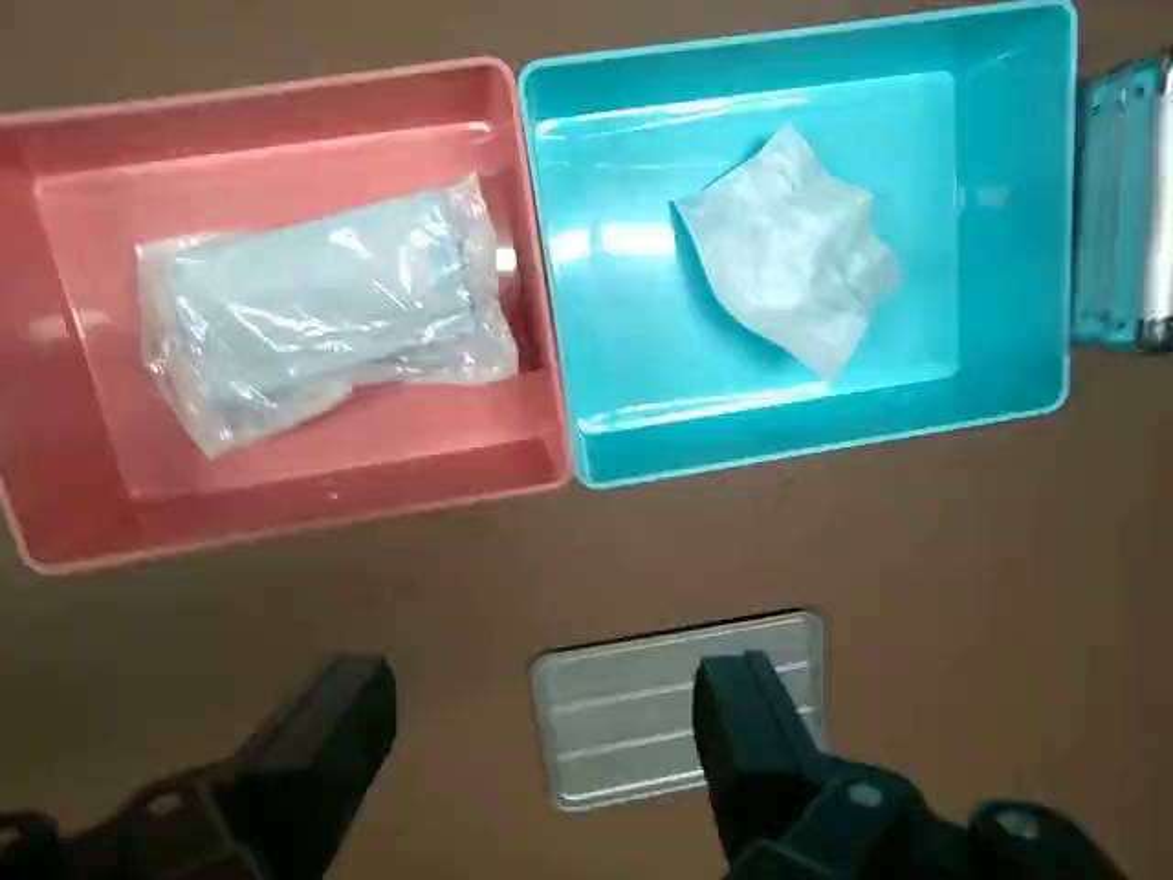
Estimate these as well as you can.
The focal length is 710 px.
[request] Okay, and how long is the wrapped new mask at pixel (x=321, y=312)?
[reply] Best guess, 23 cm.
[request] Could you tell me the width of the wrapped new mask at pixel (x=321, y=312)?
[reply] My estimate is 11 cm.
[request] Looking at the picture, what's the actual width of the crumpled used mask at pixel (x=789, y=257)?
[reply] I'd put it at 14 cm.
[request] What is the depth value of the pink box at pixel (x=275, y=156)?
[reply] Close to 46 cm.
